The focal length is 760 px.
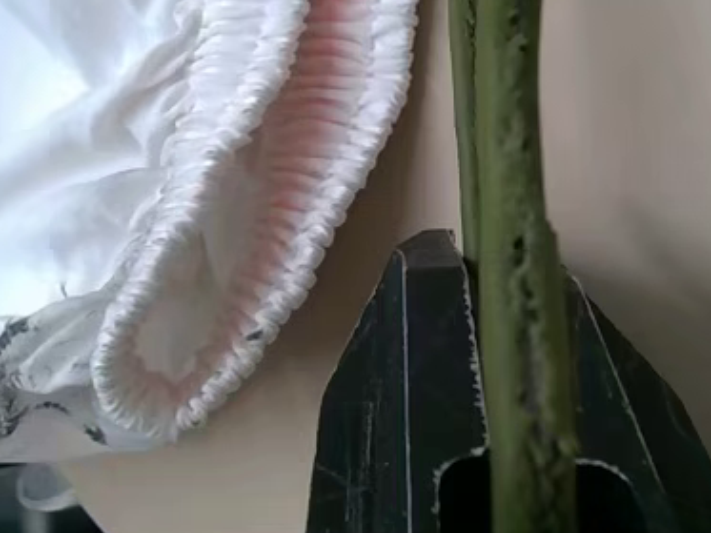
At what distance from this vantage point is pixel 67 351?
0.13 meters

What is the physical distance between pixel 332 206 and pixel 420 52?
0.085 feet

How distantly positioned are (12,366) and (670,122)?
0.12 meters

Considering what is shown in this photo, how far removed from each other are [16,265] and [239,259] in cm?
6.4

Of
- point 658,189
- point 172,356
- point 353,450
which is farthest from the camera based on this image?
point 172,356

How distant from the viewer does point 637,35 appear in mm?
89

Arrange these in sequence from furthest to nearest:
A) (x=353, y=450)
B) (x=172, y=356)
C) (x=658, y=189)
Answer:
(x=172, y=356) → (x=658, y=189) → (x=353, y=450)

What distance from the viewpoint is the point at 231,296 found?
0.393ft

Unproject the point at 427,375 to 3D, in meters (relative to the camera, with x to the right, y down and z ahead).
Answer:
(0.006, 0.009, 0.064)

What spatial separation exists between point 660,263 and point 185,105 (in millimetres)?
75

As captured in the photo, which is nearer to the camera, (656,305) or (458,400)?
(458,400)

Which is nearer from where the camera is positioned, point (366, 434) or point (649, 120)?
point (366, 434)

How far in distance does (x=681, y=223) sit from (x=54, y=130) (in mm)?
114

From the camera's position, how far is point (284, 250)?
0.369 ft

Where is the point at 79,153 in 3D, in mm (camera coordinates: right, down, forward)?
(-51, -21, 145)

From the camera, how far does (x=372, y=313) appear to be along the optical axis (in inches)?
2.89

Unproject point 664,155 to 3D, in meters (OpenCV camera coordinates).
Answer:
(0.037, -0.013, 0.087)

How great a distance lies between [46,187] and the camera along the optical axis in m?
0.15

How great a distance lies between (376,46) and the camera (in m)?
0.10

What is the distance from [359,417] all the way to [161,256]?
0.182 ft

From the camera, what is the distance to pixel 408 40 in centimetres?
10.1

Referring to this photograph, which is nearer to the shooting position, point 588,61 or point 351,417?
point 351,417

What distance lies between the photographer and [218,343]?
4.77 inches
